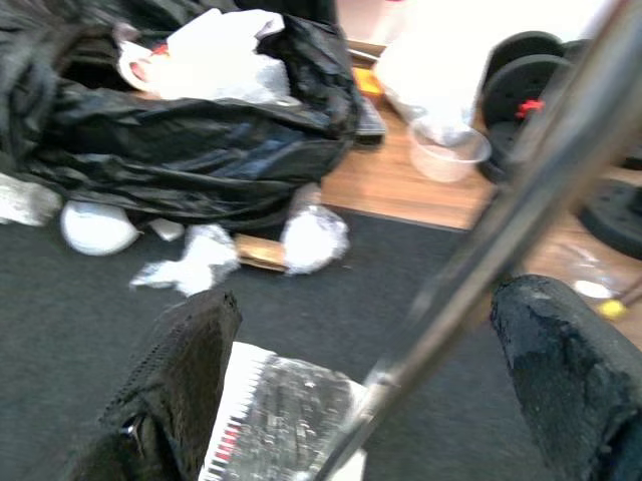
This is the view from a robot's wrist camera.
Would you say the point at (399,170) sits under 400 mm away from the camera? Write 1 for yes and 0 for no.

0

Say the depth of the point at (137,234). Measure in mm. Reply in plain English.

Roughly 615 mm from the viewpoint.

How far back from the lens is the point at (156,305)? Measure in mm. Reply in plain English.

About 546 mm from the camera.

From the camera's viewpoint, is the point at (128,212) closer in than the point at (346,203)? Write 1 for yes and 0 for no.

1

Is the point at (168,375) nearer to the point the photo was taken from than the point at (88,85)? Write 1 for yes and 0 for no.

1

